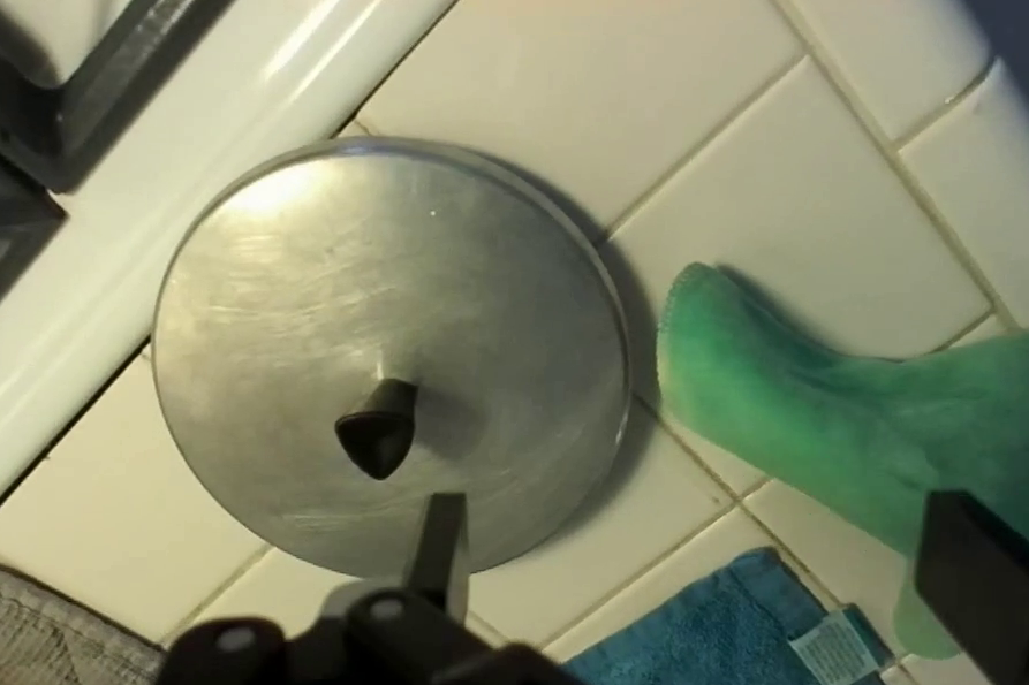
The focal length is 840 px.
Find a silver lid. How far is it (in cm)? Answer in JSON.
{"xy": [489, 263], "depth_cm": 26.1}
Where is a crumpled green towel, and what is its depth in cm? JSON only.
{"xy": [856, 424], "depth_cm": 22.6}
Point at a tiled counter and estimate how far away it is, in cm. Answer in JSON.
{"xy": [569, 90], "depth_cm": 25.8}
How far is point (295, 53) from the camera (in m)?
0.256
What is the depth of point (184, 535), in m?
0.330
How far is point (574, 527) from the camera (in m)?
0.329
